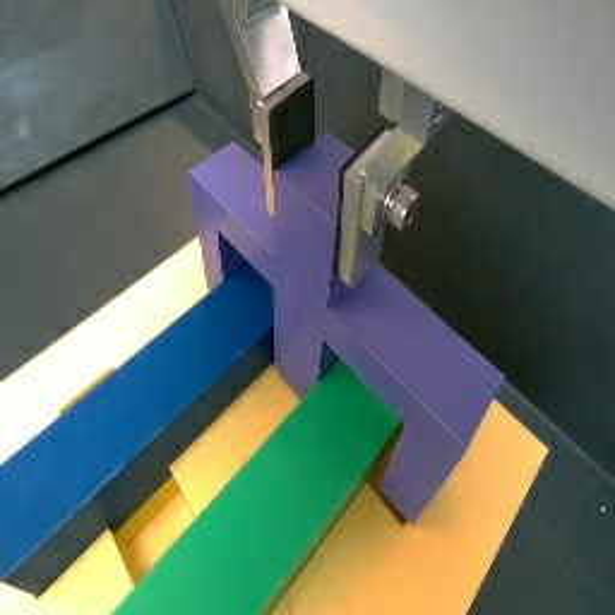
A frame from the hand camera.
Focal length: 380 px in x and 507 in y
How far is the surface at (351, 279) to the surface at (575, 330) (cm)?
18.8cm
How far is the surface at (140, 596) to the surface at (68, 212) (cm)?
31.7cm
How far is the surface at (68, 212) beyond the surface at (140, 596) as seen from the camera (cm)?
22.3cm
Work out how far the surface at (284, 291) is from the camera's viewpoint. Report lengths in cm.
17.2cm
How far does the surface at (351, 279) lie from the point of view of this shot (cm)?
13.4cm
